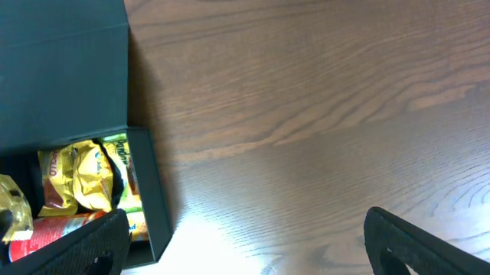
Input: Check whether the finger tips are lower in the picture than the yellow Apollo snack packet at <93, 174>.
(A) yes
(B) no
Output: A
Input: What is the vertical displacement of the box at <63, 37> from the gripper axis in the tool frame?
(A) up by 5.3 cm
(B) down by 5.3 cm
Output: A
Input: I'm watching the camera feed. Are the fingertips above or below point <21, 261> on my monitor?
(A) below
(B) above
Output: B
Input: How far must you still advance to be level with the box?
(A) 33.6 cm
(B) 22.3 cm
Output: A
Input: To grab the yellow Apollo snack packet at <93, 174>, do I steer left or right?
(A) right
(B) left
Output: B
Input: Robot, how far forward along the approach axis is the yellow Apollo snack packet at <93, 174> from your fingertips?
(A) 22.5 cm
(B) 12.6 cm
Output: A
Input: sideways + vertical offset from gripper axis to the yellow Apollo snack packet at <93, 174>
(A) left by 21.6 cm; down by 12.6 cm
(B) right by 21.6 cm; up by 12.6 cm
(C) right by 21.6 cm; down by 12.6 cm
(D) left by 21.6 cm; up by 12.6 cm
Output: A
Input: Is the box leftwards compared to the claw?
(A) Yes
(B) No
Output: A
